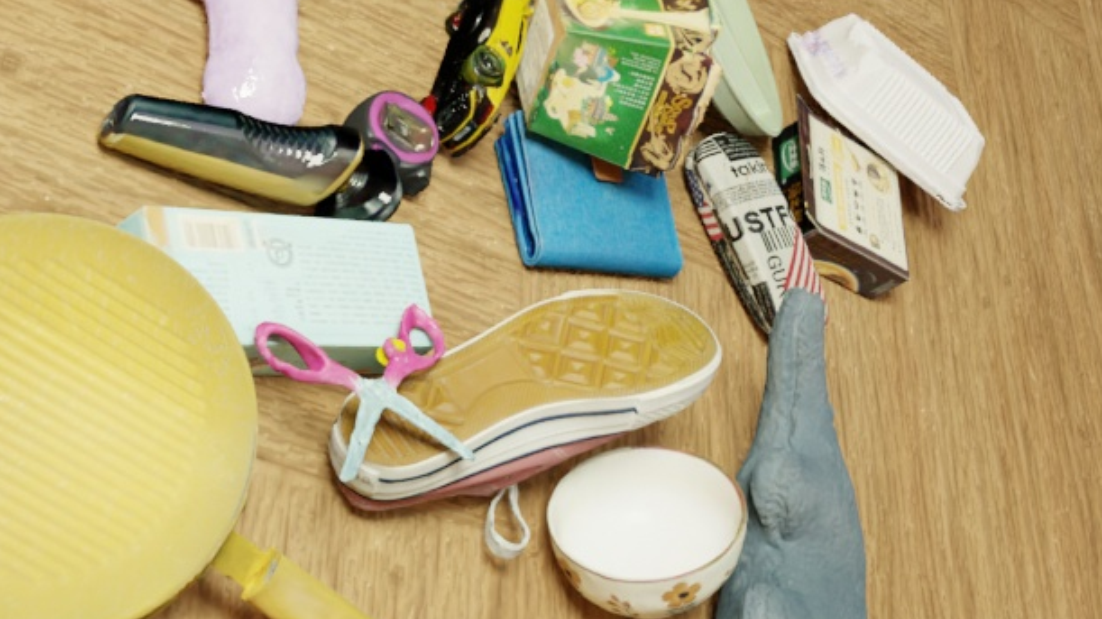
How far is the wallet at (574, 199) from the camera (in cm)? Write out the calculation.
Endpoints: (501, 178), (683, 260)
True size ≈ 13.3 cm
Apparent size = sqrt((683 - 501)^2 + (260 - 178)^2) = 200 px
Focal length ≈ 1650 px
Depth = focal length * true size / apparent size = 1650 * 13.3 / 200 = 109.7 cm
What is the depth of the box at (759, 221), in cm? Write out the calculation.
Endpoints: (693, 146), (777, 314)
True size ≈ 13.5 cm
Apparent size = sqrt((777 - 693)^2 + (314 - 146)^2) = 188 px
Depth = focal length * true size / apparent size = 1650 * 13.5 / 188 = 118.5 cm
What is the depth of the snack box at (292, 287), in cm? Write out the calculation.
Endpoints: (119, 228), (418, 252)
True size ≈ 15.9 cm
Apparent size = sqrt((418 - 119)^2 + (252 - 228)^2) = 300 px
Depth = focal length * true size / apparent size = 1650 * 15.9 / 300 = 87.5 cm
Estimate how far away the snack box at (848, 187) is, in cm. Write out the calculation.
Endpoints: (805, 99), (888, 292)
True size ≈ 16.1 cm
Apparent size = sqrt((888 - 805)^2 + (292 - 99)^2) = 210 px
Depth = focal length * true size / apparent size = 1650 * 16.1 / 210 = 126.5 cm
